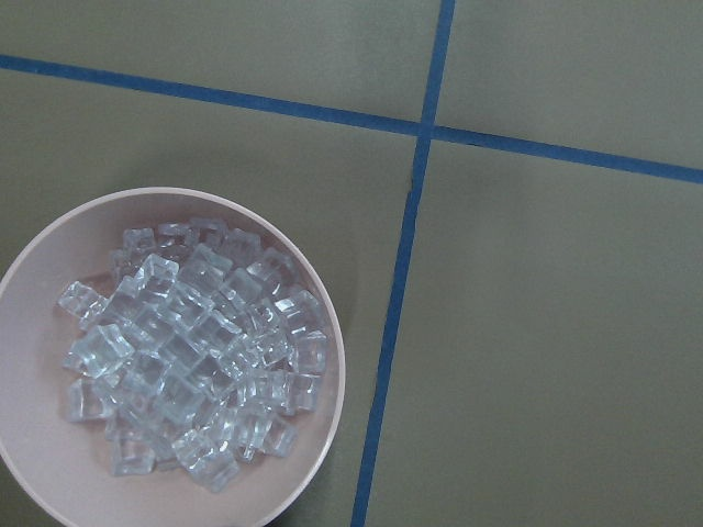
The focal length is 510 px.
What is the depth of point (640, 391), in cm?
37.1
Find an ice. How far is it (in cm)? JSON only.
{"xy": [86, 406], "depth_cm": 32.7}
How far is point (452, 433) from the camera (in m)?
0.372
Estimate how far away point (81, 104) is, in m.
0.374
